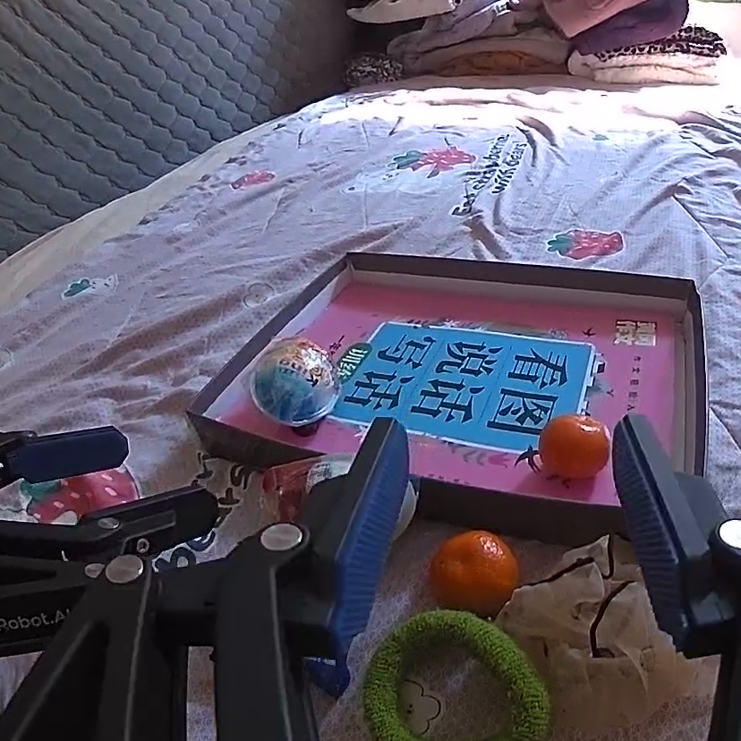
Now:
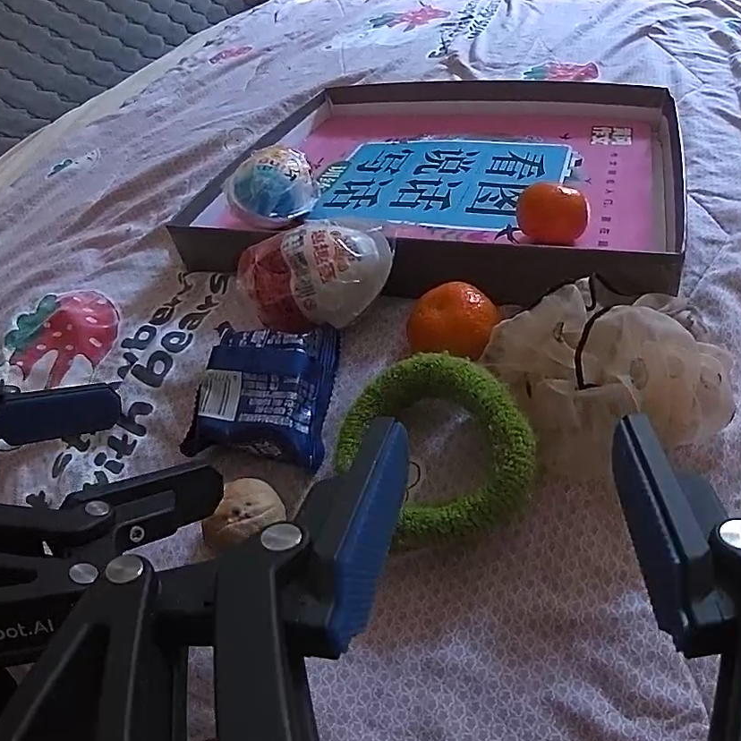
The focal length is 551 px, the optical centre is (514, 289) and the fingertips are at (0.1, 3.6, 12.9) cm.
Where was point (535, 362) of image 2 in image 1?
[553, 629]
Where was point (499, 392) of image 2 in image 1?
[518, 661]
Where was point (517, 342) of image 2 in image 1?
[536, 610]
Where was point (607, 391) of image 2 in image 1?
[618, 661]
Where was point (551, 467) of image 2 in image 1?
[562, 716]
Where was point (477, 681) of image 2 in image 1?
out of view
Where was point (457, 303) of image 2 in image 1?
[480, 560]
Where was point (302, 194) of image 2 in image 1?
[324, 397]
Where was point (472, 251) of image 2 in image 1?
[495, 497]
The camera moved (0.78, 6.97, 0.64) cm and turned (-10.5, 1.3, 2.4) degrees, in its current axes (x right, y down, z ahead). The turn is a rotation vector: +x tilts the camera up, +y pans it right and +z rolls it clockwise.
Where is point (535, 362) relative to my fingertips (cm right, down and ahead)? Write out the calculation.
Match in image 1: (553, 629)
Lens distortion: too large to triangulate
Estimated depth ≈ 20.2 cm
Right of the camera = (x - centre x) * depth / focal length = (535 - 514) * 20.2 / 551 = 0.8 cm
Down from the camera = (y - centre y) * depth / focal length = (362 - 289) * 20.2 / 551 = 2.7 cm
From the fingertips = (right, down, depth) - fingertips = (0.8, 2.7, 20.2) - (0.1, 3.6, 12.9) = (0.7, -0.9, 7.3) cm
Between the fingers? no
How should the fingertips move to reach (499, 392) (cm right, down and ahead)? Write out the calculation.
Match in image 1: (518, 661)
Lens distortion: too large to triangulate
Estimated depth ≈ 18.9 cm
Right of the camera = (x - centre x) * depth / focal length = (499 - 514) * 18.9 / 551 = -0.5 cm
Down from the camera = (y - centre y) * depth / focal length = (392 - 289) * 18.9 / 551 = 3.5 cm
From the fingertips = (right, down, depth) - fingertips = (-0.5, 3.5, 18.9) - (0.1, 3.6, 12.9) = (-0.6, -0.1, 6.0) cm
Between the fingers? no
